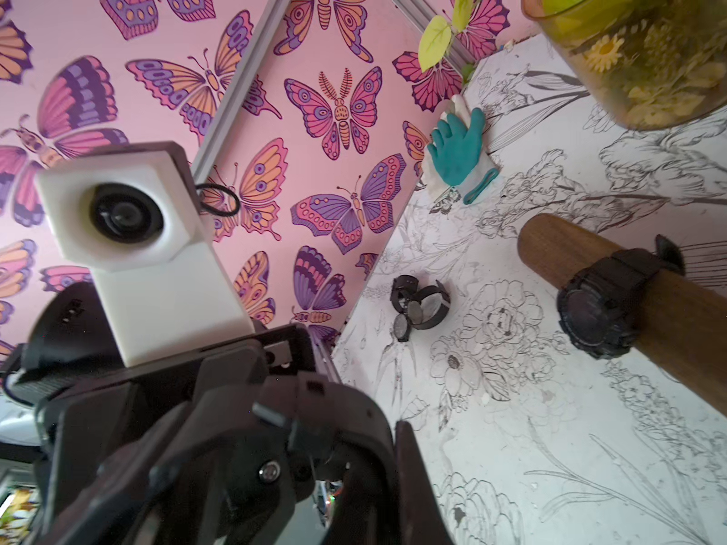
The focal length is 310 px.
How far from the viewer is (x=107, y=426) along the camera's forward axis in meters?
0.098

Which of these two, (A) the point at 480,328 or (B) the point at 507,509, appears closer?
(B) the point at 507,509

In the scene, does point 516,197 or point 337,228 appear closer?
point 516,197

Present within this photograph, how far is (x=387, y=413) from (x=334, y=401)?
447 mm

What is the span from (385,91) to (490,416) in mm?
642

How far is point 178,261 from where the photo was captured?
12.4 centimetres

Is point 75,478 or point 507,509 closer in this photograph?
point 75,478

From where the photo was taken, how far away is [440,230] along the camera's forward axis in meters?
0.541

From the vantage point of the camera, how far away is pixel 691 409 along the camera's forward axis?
20.6 centimetres

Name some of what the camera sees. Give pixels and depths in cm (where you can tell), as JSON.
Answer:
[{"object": "stand", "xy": [711, 340], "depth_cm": 15.2}, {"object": "dark looped band", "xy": [432, 309]}]

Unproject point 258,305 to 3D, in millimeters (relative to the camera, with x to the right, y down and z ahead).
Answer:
(-237, 70, 722)

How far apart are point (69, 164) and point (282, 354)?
9.6 centimetres

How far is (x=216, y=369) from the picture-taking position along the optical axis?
114 millimetres

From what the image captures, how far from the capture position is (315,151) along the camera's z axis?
670 mm

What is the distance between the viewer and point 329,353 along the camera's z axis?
739 mm

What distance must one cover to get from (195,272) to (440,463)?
1.184ft

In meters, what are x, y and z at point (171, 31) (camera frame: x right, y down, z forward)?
(-0.327, -0.386, 0.543)

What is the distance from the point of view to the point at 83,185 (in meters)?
0.100
